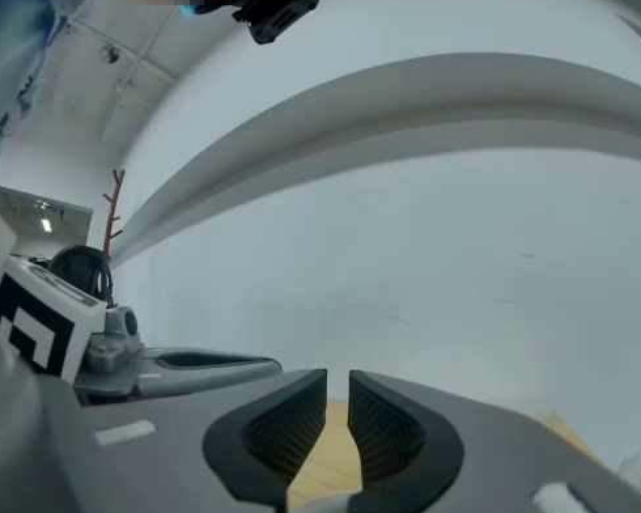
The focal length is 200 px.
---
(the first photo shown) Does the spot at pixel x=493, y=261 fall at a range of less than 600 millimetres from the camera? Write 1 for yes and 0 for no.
1

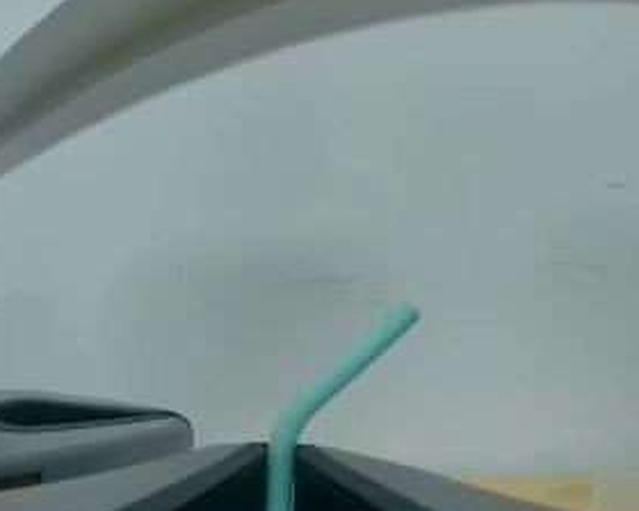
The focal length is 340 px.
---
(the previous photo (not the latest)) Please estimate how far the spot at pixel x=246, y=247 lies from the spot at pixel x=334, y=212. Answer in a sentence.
The vector from the spot at pixel x=246, y=247 to the spot at pixel x=334, y=212 has a length of 311 millimetres.

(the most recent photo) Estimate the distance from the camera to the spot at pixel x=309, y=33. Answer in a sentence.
The photo places the spot at pixel x=309, y=33 at a depth of 460 millimetres.

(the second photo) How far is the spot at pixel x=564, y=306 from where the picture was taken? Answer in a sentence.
The z-distance from the camera to the spot at pixel x=564, y=306 is 347 millimetres.

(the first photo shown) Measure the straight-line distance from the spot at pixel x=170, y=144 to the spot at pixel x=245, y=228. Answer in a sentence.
Going straight from the spot at pixel x=170, y=144 to the spot at pixel x=245, y=228 covers 697 millimetres.

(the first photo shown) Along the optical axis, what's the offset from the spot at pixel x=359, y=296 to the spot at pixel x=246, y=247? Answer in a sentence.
Compared with the spot at pixel x=359, y=296, the spot at pixel x=246, y=247 is farther from the lens by 190 millimetres.

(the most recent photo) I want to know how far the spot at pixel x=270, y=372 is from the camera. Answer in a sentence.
The spot at pixel x=270, y=372 has a depth from the camera of 433 millimetres.

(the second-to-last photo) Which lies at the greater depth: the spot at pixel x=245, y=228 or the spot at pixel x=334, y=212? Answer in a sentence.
Comparing the spot at pixel x=245, y=228 with the spot at pixel x=334, y=212, the object at greater depth is the spot at pixel x=245, y=228.

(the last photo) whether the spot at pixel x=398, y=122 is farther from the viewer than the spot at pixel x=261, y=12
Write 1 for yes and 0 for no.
0

